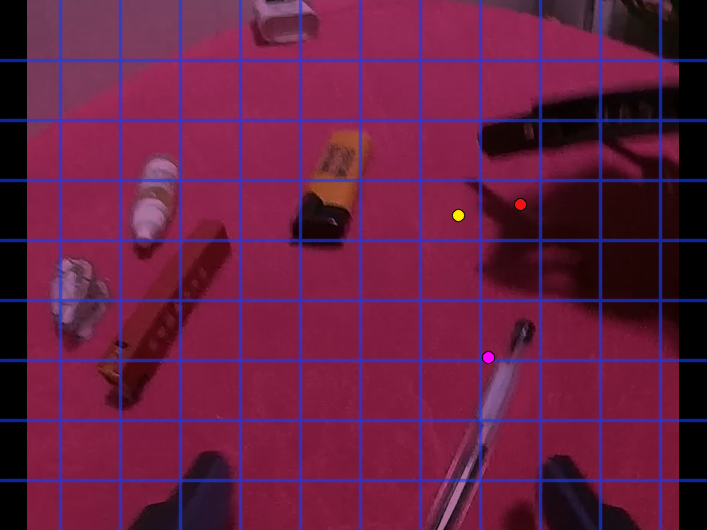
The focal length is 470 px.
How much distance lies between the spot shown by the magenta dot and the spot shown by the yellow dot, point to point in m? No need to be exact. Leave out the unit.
0.08
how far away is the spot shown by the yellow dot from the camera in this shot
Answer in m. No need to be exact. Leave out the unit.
0.21
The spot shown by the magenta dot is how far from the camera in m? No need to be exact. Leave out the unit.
0.15
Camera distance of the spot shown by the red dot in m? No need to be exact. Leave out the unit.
0.21
